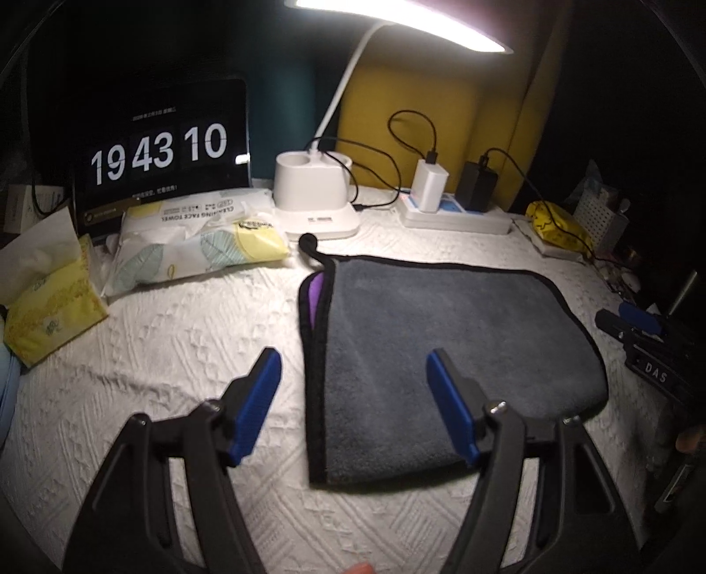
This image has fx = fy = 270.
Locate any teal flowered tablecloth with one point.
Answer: I don't see any teal flowered tablecloth in this image.
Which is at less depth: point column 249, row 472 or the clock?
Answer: point column 249, row 472
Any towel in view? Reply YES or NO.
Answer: YES
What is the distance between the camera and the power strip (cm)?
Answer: 34.8 cm
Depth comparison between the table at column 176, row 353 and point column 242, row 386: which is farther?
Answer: the table at column 176, row 353
